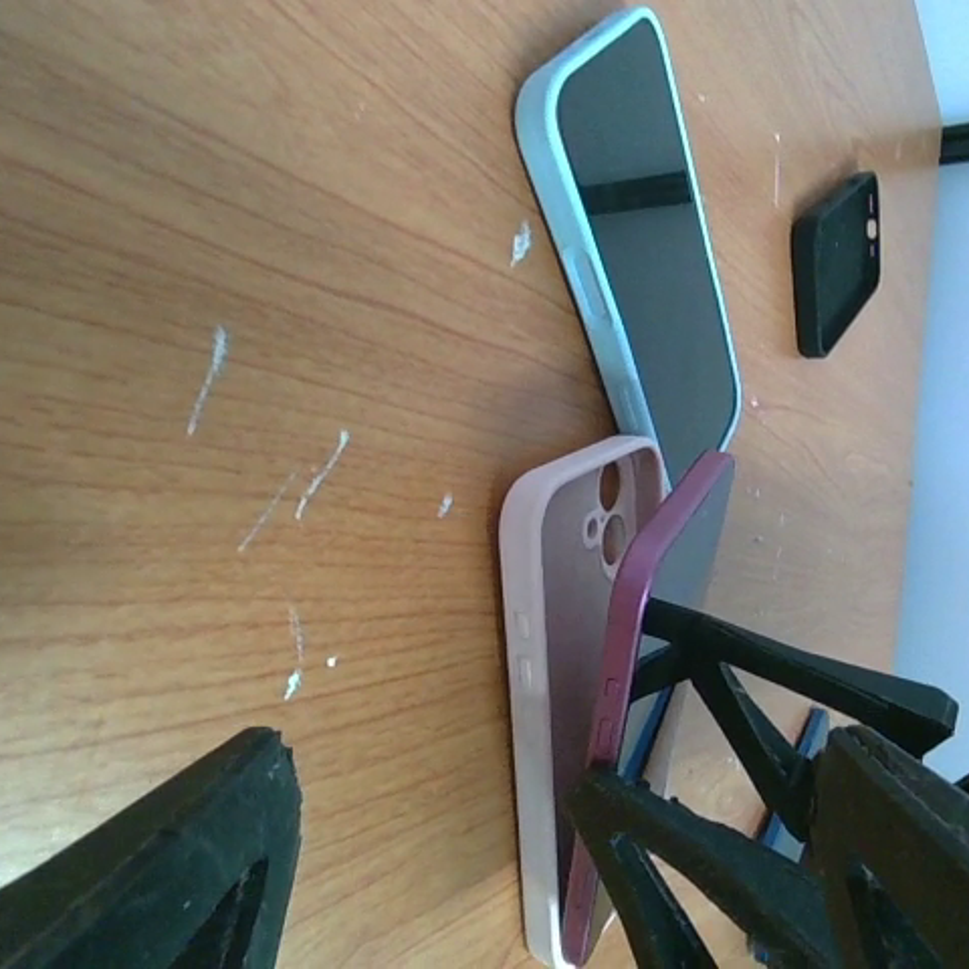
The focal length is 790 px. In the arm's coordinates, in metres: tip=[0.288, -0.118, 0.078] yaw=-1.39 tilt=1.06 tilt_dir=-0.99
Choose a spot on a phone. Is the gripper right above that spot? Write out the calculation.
Phone: pixel (598, 112)
Going straight down, the gripper lands at: (195, 676)
Error right in the image ≈ 0.110 m
Error up in the image ≈ 0.123 m
Image right, in the arm's axes = (cos(yaw), sin(yaw)) = (cos(-1.39), sin(-1.39)) = (0.180, -0.984)
Image up, in the arm's axes = (-sin(yaw), cos(yaw)) = (0.984, 0.180)
Move = error right * image right + error up * image up = 0.110 * (0.180, -0.984) + 0.123 * (0.984, 0.180) = (0.141, -0.086) m
New position = tip + move = (0.288, -0.118) + (0.141, -0.086) = (0.429, -0.204) m
Distance to move = sqrt(0.141^2 + (-0.086)^2) = 0.165 m
Lined up (within 0.02 m)? 0.165 >= 0.02, so no
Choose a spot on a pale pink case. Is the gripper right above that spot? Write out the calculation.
Pale pink case: pixel (558, 574)
Going straight down, the gripper lands at: (195, 676)
Error right in the image ≈ 0.090 m
Error up in the image ≈ 0.004 m
Image right, in the arm's axes = (cos(yaw), sin(yaw)) = (cos(-1.39), sin(-1.39)) = (0.180, -0.984)
Image up, in the arm's axes = (-sin(yaw), cos(yaw)) = (0.984, 0.180)
Move = error right * image right + error up * image up = 0.090 * (0.180, -0.984) + 0.004 * (0.984, 0.180) = (0.020, -0.088) m
New position = tip + move = (0.288, -0.118) + (0.020, -0.088) = (0.308, -0.206) m
Distance to move = sqrt(0.020^2 + (-0.088)^2) = 0.090 m
Lined up (within 0.02 m)? 0.090 >= 0.02, so no
